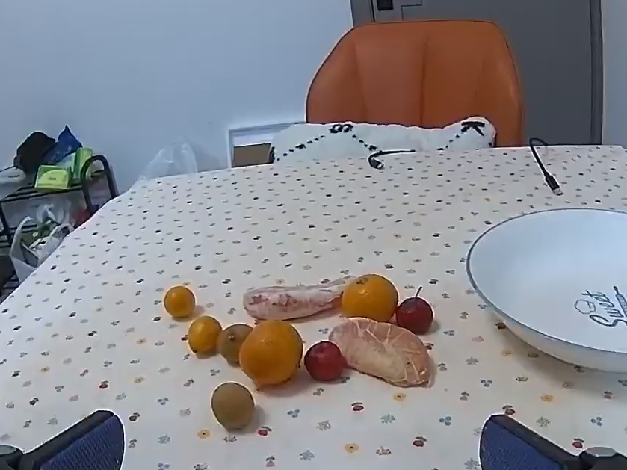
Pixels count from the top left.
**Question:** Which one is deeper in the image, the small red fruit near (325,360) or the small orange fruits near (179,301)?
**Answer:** The small orange fruits is deeper.

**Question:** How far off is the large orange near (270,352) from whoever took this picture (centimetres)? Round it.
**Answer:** Somewhere near 34cm.

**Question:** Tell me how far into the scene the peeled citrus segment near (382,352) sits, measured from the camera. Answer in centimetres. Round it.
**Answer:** Depth: 35cm.

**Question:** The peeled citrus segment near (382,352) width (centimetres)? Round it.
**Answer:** Something like 4cm.

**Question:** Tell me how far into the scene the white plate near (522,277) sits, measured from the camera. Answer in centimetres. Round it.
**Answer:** It's 41cm away.

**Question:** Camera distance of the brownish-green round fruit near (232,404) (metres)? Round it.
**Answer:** Somewhere near 0.32m.

